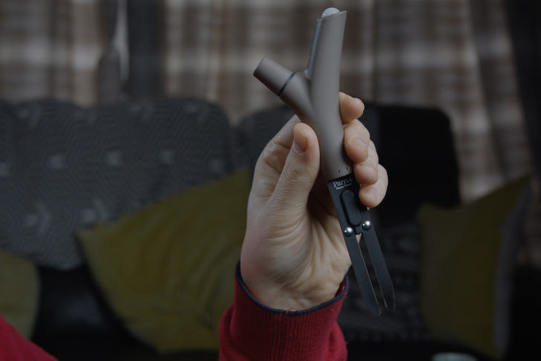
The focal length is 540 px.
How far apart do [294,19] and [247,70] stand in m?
0.23

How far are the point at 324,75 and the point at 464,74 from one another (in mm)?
1601

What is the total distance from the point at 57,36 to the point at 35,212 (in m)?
0.80

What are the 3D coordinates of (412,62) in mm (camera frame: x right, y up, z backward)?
(468, 389, -1763)

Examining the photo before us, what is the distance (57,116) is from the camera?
1.34m

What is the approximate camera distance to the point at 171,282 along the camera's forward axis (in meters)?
1.19

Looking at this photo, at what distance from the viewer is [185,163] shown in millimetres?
1343

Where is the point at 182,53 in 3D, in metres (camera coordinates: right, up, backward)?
(-0.30, 0.44, -1.86)

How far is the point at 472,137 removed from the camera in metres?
1.76

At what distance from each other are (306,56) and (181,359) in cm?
110

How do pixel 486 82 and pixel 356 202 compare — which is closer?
pixel 356 202

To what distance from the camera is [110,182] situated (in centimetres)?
131

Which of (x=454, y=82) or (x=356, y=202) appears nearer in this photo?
(x=356, y=202)

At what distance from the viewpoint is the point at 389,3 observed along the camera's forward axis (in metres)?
1.74

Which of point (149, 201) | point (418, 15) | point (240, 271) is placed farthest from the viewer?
point (418, 15)

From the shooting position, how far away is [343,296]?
0.47 m

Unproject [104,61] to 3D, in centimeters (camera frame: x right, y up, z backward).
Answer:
(-57, 41, -185)

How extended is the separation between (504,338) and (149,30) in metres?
1.46

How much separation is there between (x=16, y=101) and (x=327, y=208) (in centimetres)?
165

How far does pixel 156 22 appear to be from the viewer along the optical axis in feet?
6.15

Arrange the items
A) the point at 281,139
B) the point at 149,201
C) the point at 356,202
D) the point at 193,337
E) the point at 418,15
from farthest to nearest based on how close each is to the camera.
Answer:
the point at 418,15 > the point at 149,201 > the point at 193,337 > the point at 281,139 > the point at 356,202

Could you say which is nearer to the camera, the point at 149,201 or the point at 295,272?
the point at 295,272

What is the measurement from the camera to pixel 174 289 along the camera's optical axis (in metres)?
1.18
